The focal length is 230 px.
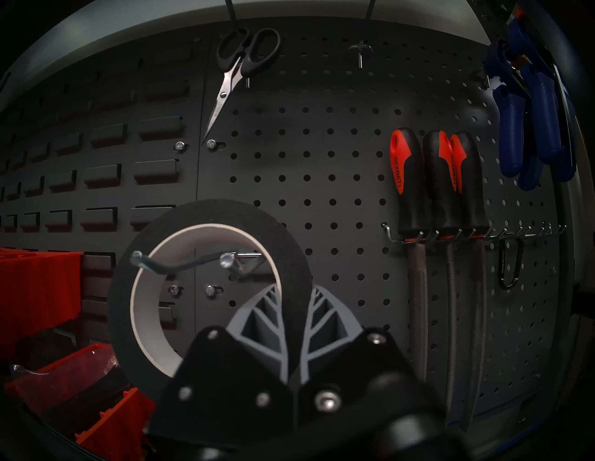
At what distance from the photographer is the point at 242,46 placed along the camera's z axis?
0.593 feet

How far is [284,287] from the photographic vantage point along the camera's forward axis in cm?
11.2

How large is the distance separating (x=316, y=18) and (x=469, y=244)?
1.045 feet

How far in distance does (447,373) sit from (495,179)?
217 mm

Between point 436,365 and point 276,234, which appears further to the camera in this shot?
point 436,365

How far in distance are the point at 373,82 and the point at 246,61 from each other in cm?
14.5

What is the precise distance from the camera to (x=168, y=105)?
0.236 m

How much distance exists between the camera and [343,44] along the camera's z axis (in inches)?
9.51

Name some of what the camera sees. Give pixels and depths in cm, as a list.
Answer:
- pegboard (322, 181): 22.8 cm

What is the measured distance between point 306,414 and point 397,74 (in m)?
0.316

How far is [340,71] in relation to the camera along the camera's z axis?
0.780ft

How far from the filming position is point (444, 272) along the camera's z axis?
214mm

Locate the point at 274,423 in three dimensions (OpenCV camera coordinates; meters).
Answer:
(-0.004, 0.045, 0.046)

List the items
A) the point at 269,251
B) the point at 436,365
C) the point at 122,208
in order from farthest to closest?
1. the point at 122,208
2. the point at 436,365
3. the point at 269,251

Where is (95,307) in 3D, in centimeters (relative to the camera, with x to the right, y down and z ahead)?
(-22.0, 8.7, 21.5)

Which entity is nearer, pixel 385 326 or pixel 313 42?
pixel 385 326

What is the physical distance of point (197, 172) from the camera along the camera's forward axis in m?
0.231

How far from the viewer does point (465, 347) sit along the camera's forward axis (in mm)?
199
